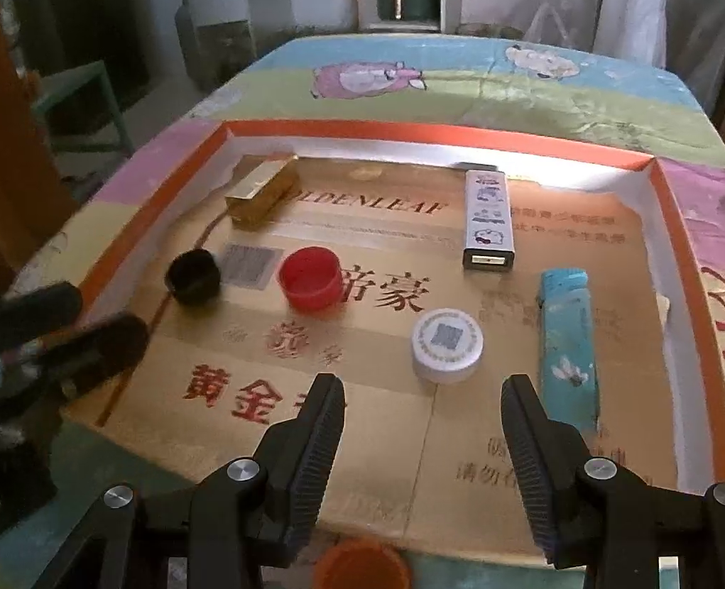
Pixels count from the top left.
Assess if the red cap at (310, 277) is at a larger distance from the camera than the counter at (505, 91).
no

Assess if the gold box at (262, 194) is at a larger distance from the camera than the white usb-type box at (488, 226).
yes

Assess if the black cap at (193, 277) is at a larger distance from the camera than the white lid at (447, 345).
yes

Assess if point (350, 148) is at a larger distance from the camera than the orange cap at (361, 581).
yes

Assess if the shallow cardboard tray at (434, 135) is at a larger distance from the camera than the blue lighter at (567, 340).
yes

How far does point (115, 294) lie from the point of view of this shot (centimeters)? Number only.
22.2

